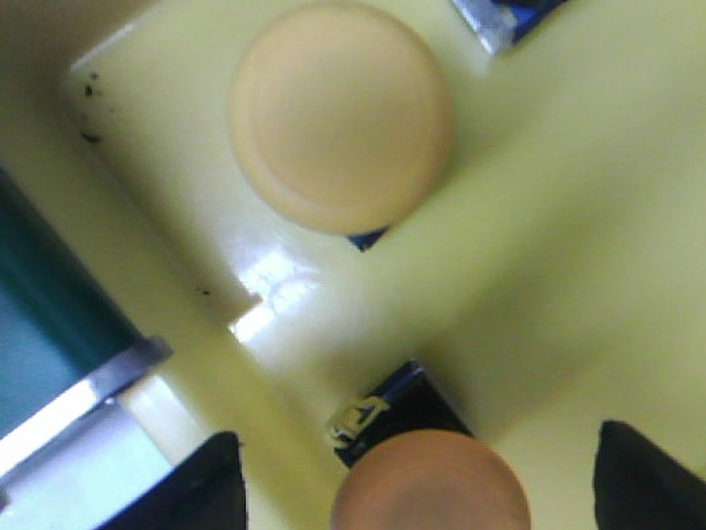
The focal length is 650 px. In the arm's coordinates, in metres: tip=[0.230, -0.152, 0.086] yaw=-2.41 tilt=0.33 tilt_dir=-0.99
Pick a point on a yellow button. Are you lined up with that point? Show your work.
Yellow button: pixel (343, 108)
Going straight down, the gripper lands at: (431, 469)
Gap right in the image ≈ -0.014 m
Gap up in the image ≈ 0.067 m
Image right, in the arm's axes = (cos(yaw), sin(yaw)) = (cos(-2.41), sin(-2.41)) = (-0.744, -0.668)
Image up, in the arm's axes = (-sin(yaw), cos(yaw)) = (0.668, -0.744)
Move = gap right × image right + gap up × image up = -0.014 × (-0.744, -0.668) + 0.067 × (0.668, -0.744) = (0.055, -0.040) m
New position = tip + move = (0.230, -0.152) + (0.055, -0.040) = (0.285, -0.192) m
Length of the move = √(0.055² + (-0.040)²) = 0.068 m
Lined up (within 0.02 m)? 0.068 ≥ 0.02, so no
